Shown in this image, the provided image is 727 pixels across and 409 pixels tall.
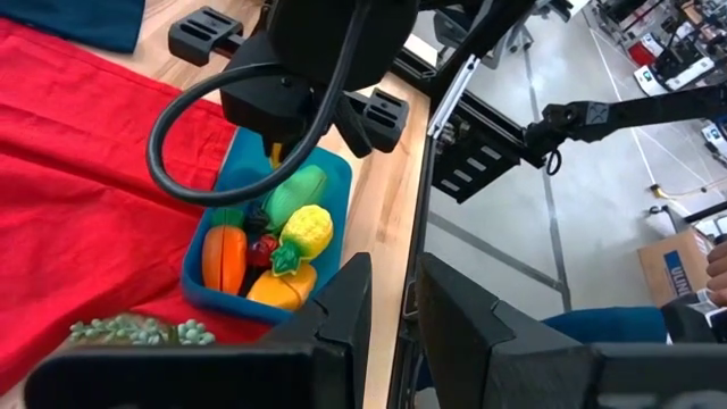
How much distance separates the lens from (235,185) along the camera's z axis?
0.401 metres

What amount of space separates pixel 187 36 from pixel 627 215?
372.4 cm

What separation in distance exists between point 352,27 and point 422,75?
1.887 feet

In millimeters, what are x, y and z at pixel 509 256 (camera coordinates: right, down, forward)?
(799, 270, 2046)

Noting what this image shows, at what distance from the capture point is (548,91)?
3.561 metres

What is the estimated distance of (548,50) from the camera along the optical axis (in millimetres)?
4229

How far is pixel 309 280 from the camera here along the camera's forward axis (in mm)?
350

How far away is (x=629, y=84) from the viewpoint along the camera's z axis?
5172mm

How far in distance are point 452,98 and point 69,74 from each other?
0.528 m

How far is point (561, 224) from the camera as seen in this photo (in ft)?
8.245

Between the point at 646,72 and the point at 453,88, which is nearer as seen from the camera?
the point at 453,88

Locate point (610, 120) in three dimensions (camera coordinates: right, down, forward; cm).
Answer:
(45.7, -16.2, 68.1)

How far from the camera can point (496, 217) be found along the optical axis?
2173mm

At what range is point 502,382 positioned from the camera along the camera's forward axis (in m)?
0.054

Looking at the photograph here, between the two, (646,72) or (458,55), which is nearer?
(458,55)

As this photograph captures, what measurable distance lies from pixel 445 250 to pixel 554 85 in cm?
287.1

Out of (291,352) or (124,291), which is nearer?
(291,352)

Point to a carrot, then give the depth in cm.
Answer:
(225, 256), 31.9 cm
